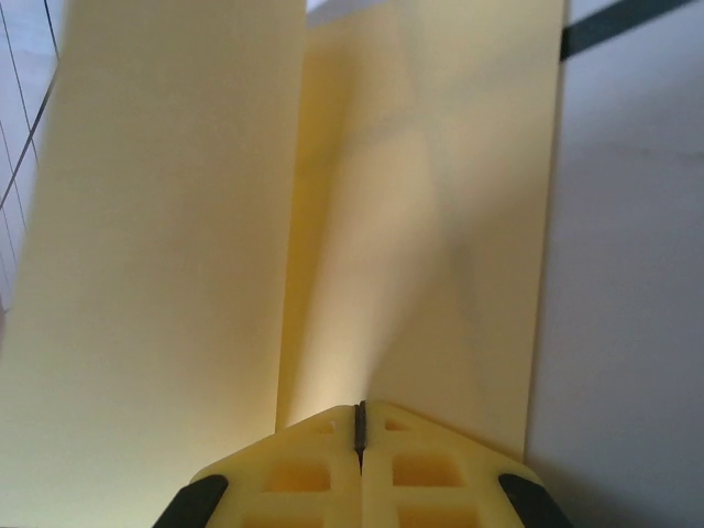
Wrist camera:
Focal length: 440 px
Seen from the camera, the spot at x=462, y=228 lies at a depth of 7.1 centimetres.
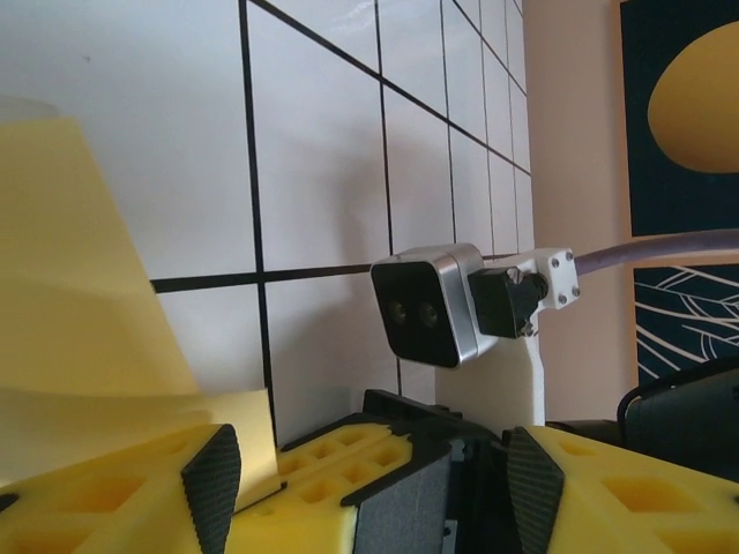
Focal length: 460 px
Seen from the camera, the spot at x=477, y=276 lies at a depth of 15.4 centimetres.
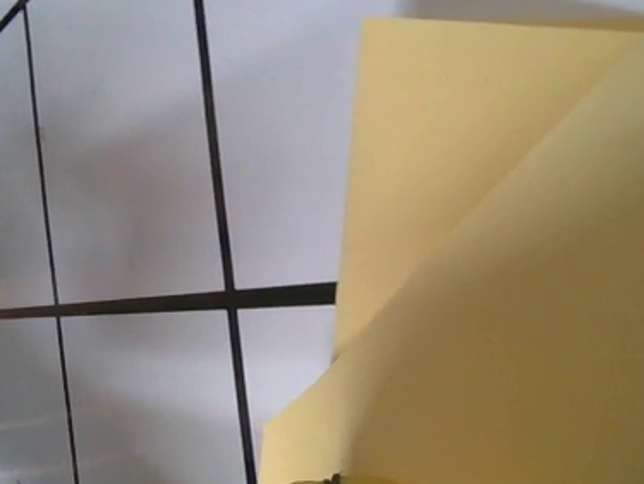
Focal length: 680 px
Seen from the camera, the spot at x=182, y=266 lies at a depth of 15.5 centimetres.
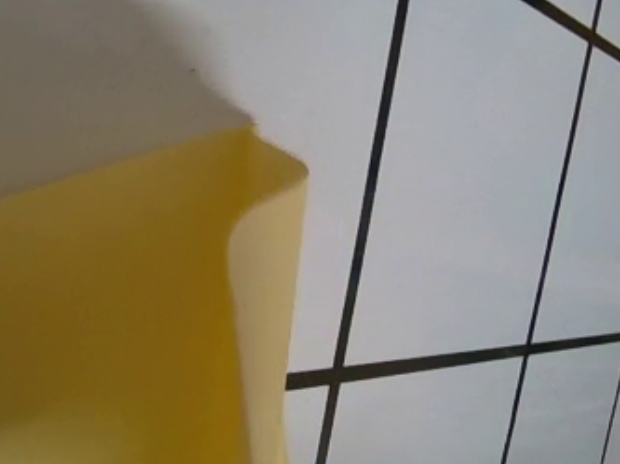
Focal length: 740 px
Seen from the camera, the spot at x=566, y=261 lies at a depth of 25.5 centimetres.
